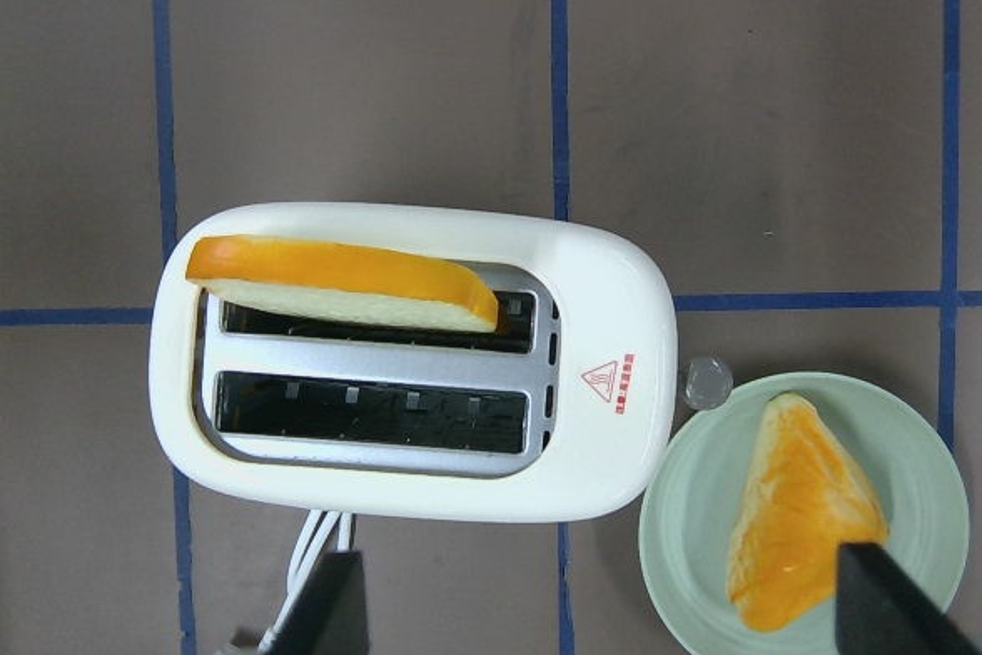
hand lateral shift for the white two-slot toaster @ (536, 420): 1.3 centimetres left
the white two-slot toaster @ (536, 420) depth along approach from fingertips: 16.4 centimetres
